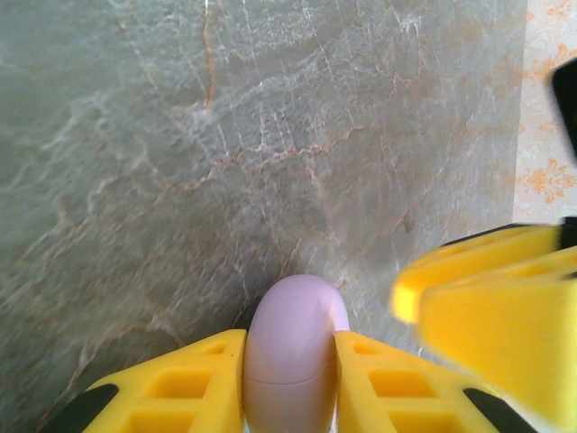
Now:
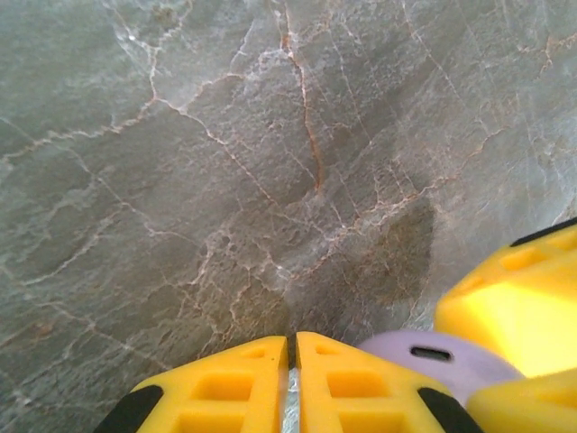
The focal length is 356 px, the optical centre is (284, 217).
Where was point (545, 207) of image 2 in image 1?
[390, 210]
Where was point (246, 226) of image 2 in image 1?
[125, 108]
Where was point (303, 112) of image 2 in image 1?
[203, 21]
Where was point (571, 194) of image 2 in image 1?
[406, 206]
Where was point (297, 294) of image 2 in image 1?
[170, 209]
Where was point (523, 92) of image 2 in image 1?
[378, 104]
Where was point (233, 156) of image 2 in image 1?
[122, 25]
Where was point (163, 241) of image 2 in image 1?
[13, 78]
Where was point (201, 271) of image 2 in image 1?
[58, 138]
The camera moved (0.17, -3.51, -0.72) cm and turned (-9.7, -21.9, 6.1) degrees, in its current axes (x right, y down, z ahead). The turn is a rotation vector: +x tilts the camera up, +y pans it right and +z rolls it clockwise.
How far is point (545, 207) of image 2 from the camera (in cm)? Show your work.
Same point in image 1: (390, 210)
Lens distortion: small
Corrected for the turn = (390, 210) rotated by (9.7, 21.9, -6.1) degrees = (567, 117)
Shift in y = 117 − 207 = -90 px
Pixels from centre = 117 − 217 = -100 px
Depth = (focal length × move down − pixels from centre × move ahead) ÷ shift = (356 × (-3.51) − (-100) × (-0.72)) ÷ (-90) = (-1249.56 − 72) ÷ (-90) = -1321.56 ÷ (-90) = 14.7 cm
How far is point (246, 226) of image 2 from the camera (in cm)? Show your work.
Same point in image 1: (125, 108)
Lens distortion: small
Corrected for the turn = (125, 108) rotated by (9.7, 21.9, -6.1) degrees = (253, 62)
Shift in y = 62 − 226 = -164 px
Pixels from centre = 62 − 217 = -155 px
Depth = (focal length × move down − pixels from centre × move ahead) ÷ shift = (356 × (-3.51) − (-155) × (-0.72)) ÷ (-164) = (-1249.56 − 111.6) ÷ (-164) = -1361.16 ÷ (-164) = 8.3 cm
